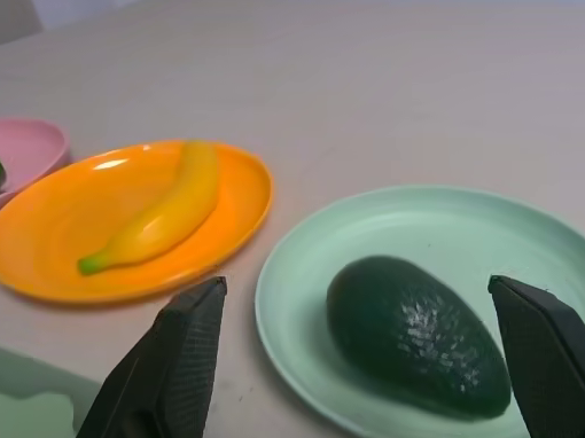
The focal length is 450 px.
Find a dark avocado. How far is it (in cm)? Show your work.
Pixel: (418, 335)
Opposite edges: (339, 272), (498, 415)
Size in pixels = √((498 - 339)² + (415 - 272)²) = 214 px
Physical size ≈ 8.2 cm
Distance from the camera = focal length · physical size / size in pixels = 450 · 8.2 / 214 = 17.2 cm
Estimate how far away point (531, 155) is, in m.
0.35
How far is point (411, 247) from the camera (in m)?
0.26
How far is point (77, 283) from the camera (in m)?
0.27
